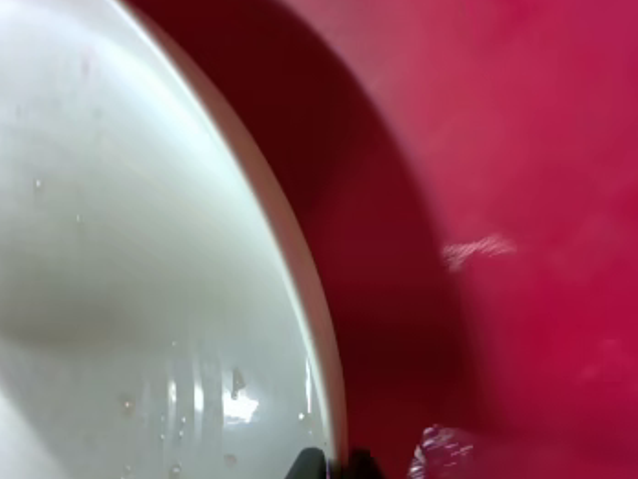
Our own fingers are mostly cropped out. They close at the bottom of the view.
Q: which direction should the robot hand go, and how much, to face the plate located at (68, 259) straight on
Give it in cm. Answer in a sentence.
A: Lining up the fingers on the plate located at (68, 259) means moving them 5.7 cm left and 1.8 cm up.
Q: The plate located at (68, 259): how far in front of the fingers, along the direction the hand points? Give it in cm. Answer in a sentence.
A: The along-axis distance from the fingertips to the plate located at (68, 259) works out to 4.2 cm.
